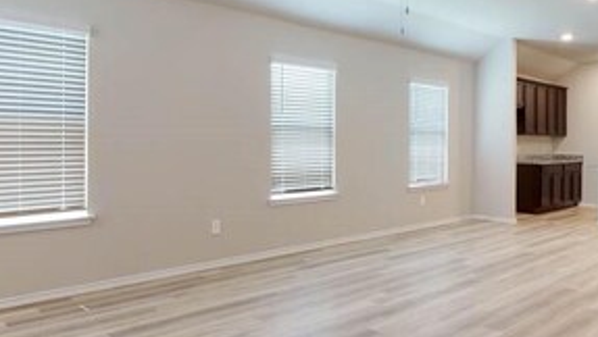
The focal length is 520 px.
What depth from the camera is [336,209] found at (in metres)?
6.12

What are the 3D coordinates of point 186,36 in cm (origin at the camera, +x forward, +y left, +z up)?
(497, 96, 119)

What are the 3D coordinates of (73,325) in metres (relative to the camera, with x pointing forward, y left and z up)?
(3.65, 1.41, -1.03)

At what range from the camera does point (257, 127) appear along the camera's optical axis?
5450 millimetres

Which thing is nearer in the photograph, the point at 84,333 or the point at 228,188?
the point at 84,333

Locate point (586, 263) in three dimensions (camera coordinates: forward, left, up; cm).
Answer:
(463, -281, -92)

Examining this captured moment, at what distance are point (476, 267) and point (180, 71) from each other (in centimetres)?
327

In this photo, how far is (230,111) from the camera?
207 inches

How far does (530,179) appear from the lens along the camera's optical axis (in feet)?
26.8

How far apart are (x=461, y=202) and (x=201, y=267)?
4294mm

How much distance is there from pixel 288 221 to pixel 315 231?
40cm

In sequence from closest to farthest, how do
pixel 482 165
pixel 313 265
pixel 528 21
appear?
pixel 313 265 < pixel 528 21 < pixel 482 165

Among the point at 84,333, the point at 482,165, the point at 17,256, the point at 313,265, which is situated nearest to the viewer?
the point at 84,333

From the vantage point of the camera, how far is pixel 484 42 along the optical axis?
7.18m

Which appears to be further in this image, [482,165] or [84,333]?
[482,165]

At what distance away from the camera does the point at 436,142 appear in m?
7.39

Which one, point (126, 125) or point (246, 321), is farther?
point (126, 125)

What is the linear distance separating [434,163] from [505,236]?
1.61m

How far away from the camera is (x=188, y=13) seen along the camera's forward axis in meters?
4.97

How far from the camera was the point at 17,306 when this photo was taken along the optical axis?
413 centimetres

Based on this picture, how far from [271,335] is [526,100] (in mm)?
6925

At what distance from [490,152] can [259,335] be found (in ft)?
17.9

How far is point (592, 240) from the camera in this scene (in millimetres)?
5749
